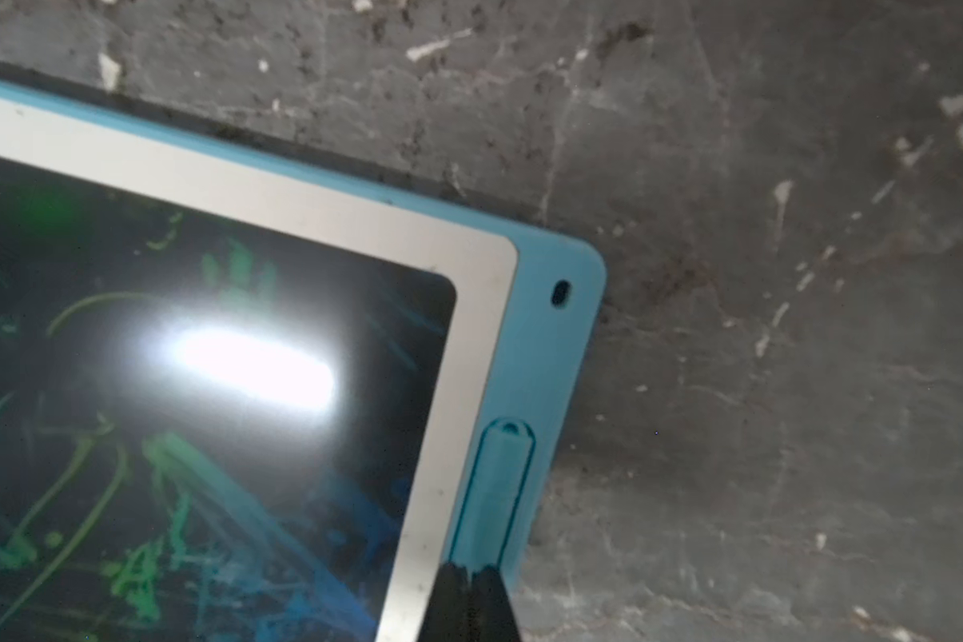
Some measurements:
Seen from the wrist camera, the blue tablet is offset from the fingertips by 6 cm to the left.
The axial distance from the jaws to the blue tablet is 2 cm.
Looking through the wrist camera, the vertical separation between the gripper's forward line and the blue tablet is 3 cm up.
